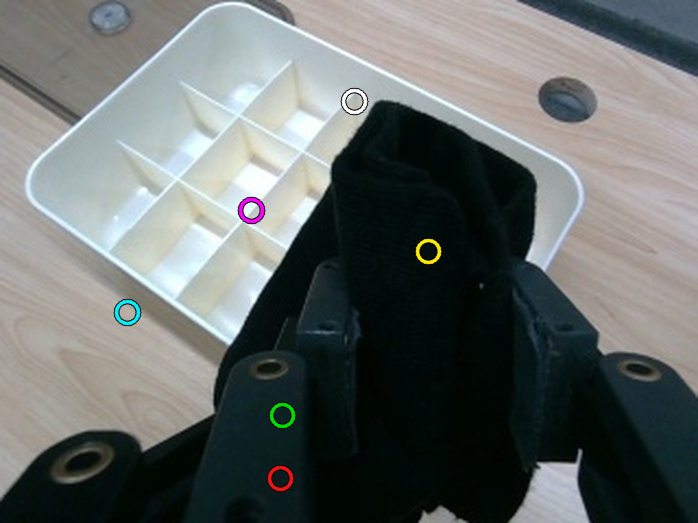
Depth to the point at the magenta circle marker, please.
31.0 cm
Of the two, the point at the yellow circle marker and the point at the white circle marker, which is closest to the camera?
The point at the yellow circle marker
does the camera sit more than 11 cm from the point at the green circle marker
No
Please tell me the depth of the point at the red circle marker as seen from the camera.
5.1 cm
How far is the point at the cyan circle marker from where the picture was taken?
34.0 cm
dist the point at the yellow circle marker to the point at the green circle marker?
3.4 cm
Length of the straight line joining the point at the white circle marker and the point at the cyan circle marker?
22.0 cm
